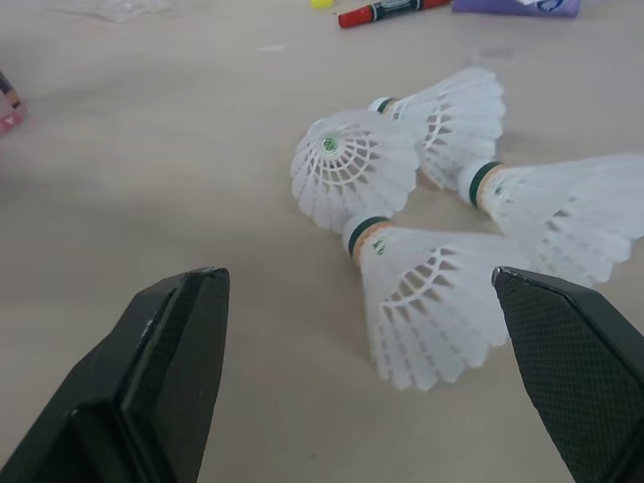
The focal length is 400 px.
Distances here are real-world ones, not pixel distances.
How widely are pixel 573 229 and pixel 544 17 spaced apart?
1.120 feet

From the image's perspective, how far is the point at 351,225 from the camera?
184 mm

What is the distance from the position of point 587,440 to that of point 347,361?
0.292ft

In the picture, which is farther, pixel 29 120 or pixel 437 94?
pixel 29 120

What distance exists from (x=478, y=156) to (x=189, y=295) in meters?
0.194

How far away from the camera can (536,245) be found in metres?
0.173

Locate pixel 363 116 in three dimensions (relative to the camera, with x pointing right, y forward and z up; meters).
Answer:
(0.022, 0.211, 0.068)

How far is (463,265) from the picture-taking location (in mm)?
158

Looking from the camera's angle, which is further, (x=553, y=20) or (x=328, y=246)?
(x=553, y=20)

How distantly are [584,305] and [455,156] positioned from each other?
0.528 ft

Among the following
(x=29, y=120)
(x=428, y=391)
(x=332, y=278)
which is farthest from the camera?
(x=29, y=120)

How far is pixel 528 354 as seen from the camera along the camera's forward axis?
0.283 ft

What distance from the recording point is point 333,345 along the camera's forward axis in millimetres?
153

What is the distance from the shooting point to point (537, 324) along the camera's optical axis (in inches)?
3.24

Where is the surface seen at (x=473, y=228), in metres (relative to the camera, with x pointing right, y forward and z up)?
(0.077, 0.201, 0.007)

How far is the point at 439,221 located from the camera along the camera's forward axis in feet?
0.680

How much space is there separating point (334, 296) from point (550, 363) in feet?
0.338

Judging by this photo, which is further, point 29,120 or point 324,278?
point 29,120

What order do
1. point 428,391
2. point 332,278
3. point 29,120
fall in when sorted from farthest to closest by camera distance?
point 29,120
point 332,278
point 428,391

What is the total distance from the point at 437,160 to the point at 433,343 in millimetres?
110

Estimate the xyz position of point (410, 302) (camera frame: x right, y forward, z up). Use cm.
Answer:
(3.5, 16.0, -2.4)

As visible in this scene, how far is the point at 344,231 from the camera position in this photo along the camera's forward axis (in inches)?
7.54

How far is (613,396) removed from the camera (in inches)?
2.40
